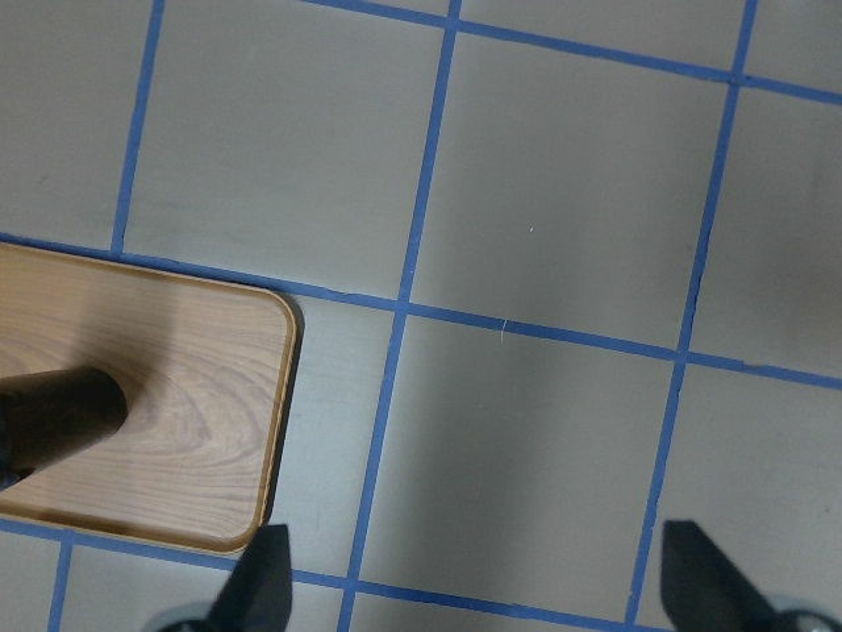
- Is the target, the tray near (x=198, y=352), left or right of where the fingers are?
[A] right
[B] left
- B
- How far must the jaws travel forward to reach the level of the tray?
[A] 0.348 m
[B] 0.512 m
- A
